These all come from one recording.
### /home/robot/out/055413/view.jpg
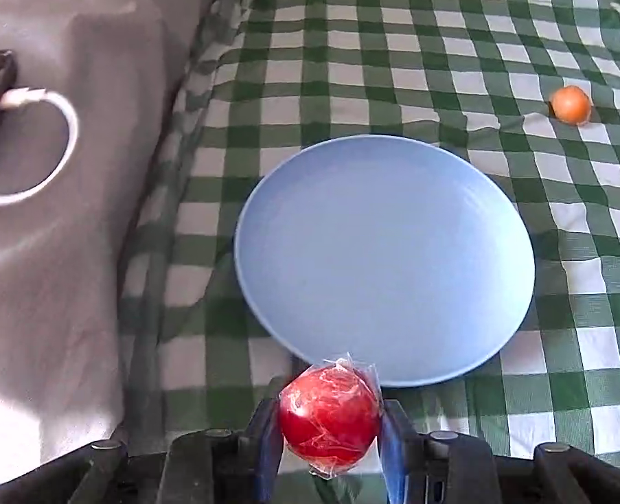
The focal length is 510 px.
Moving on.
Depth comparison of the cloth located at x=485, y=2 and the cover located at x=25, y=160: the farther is the cloth.
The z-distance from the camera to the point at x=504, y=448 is 11 inches.
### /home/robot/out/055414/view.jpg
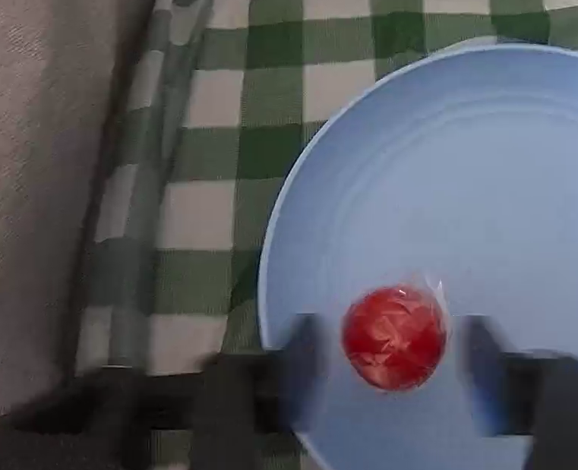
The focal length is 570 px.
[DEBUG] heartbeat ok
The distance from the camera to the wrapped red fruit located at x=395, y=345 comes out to 7 inches.
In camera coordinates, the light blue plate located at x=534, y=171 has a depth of 8 inches.
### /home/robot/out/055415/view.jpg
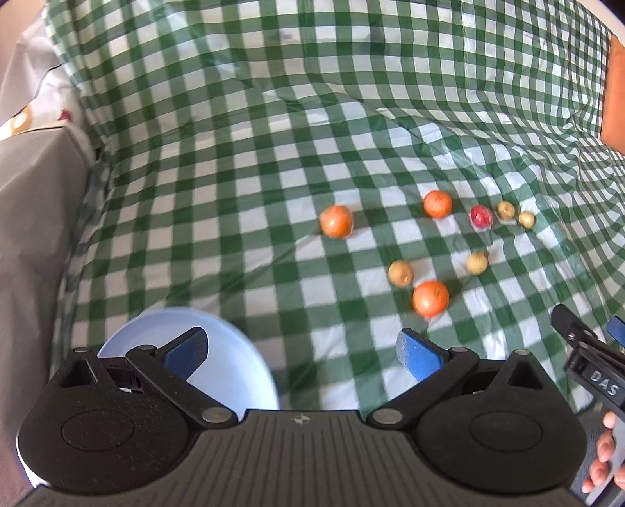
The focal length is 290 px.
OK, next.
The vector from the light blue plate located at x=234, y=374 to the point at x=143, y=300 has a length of 6 inches.
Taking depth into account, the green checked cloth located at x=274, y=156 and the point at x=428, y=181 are 9 inches apart.
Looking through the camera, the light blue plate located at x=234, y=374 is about 10 inches away.
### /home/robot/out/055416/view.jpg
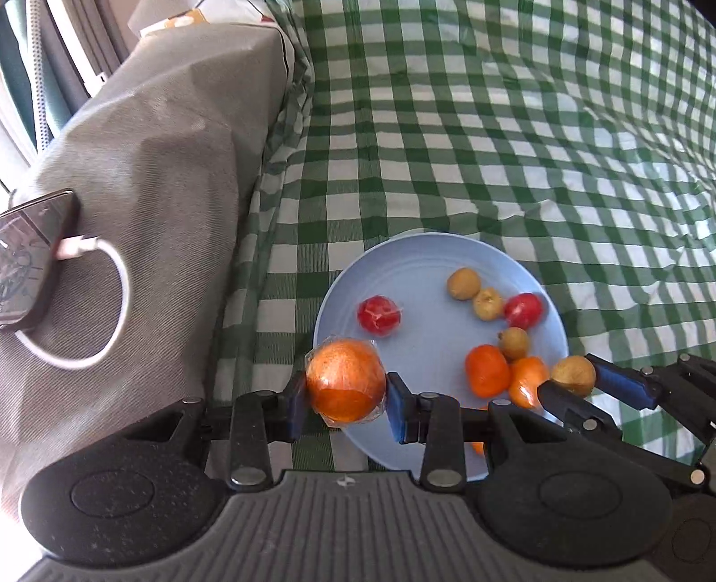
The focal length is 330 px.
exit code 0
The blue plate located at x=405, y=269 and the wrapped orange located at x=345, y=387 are 7 inches apart.
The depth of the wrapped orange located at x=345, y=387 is 5 inches.
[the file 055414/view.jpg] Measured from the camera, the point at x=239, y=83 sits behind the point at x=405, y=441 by 3 inches.
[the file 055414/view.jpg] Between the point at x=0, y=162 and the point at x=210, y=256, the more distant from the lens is the point at x=210, y=256.
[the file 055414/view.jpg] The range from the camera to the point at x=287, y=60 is 10 inches.
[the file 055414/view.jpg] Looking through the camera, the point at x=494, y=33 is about 9 inches away.
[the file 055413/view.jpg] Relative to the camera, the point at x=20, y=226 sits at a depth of 8 inches.
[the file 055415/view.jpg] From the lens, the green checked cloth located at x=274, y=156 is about 16 inches away.
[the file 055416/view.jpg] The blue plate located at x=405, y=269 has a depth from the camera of 11 inches.
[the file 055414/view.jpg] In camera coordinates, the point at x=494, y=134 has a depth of 8 inches.
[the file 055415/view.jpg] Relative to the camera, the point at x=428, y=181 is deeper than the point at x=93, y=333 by 4 inches.
